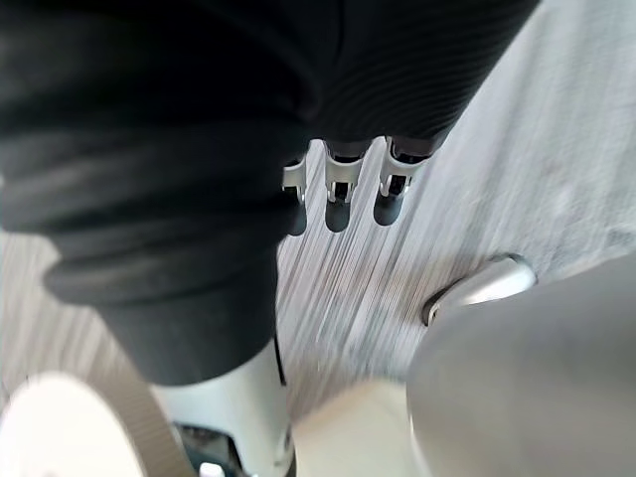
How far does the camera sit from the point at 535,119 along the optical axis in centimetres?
47.9

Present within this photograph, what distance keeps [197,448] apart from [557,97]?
645mm

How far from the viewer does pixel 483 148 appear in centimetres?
50.5

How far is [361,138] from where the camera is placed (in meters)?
0.091

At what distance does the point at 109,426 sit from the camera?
47.0 cm

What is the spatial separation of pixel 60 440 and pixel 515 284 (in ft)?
2.644

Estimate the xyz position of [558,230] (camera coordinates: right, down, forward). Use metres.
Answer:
(0.380, -0.032, 0.455)

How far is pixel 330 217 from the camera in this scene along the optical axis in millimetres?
192

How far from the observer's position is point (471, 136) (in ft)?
1.687

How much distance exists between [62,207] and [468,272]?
1.780 ft

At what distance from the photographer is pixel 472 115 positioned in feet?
1.694

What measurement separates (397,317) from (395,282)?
6.2cm

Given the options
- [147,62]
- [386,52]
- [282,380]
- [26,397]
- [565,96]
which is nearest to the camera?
[147,62]

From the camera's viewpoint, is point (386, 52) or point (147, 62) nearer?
point (147, 62)

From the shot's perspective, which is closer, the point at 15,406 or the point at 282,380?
the point at 282,380

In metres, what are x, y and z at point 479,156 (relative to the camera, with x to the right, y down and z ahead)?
(0.287, -0.159, 0.507)

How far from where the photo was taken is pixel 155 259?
0.049m

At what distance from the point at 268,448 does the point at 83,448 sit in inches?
24.14

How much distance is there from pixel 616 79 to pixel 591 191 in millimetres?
174

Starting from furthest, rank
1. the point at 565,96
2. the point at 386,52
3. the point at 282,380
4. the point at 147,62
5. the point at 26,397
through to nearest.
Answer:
1. the point at 26,397
2. the point at 565,96
3. the point at 282,380
4. the point at 386,52
5. the point at 147,62

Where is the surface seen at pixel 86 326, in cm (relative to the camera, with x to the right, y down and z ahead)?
(-61.1, 20.8, 82.1)

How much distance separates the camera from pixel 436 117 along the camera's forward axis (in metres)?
0.087

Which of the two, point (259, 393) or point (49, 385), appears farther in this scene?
point (49, 385)
